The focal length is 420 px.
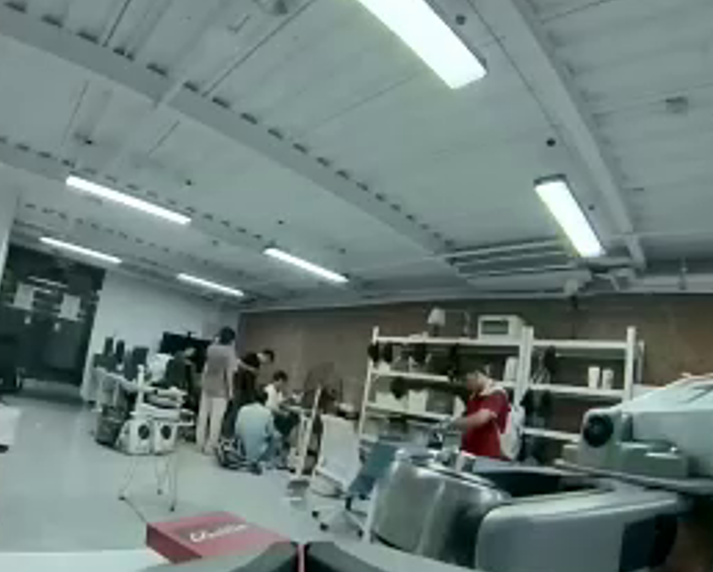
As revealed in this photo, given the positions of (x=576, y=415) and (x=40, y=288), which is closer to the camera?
(x=576, y=415)

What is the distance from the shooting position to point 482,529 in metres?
0.107

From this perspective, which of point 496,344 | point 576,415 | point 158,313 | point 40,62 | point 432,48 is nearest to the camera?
point 432,48

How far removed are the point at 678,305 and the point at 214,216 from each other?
4.825 metres

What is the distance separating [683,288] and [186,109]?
436.5cm

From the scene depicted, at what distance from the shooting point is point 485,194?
3.459 meters

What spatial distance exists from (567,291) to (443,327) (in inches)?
55.39

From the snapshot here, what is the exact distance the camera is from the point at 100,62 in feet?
6.853

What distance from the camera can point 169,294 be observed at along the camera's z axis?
5.020m

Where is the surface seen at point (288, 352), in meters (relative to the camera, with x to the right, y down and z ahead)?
(-0.869, 0.855, 5.302)

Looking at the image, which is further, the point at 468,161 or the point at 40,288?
the point at 40,288

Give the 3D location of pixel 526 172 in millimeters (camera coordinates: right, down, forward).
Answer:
(1260, -848, 3048)

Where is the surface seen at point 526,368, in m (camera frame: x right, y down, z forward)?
(1.583, 0.736, 3.746)

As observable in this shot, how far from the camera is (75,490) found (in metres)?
2.397

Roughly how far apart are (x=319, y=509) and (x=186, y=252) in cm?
367.6

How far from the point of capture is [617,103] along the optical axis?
86.54 inches

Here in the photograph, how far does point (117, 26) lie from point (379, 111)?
1.653 m

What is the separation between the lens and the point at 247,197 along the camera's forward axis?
4042mm

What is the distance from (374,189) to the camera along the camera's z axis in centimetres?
367.9

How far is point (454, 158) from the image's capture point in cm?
304.6

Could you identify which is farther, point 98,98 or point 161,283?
point 161,283

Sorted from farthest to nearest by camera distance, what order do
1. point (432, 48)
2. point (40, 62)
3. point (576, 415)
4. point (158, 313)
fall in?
point (158, 313)
point (576, 415)
point (40, 62)
point (432, 48)

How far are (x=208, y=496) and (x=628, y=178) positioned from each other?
411.6 centimetres
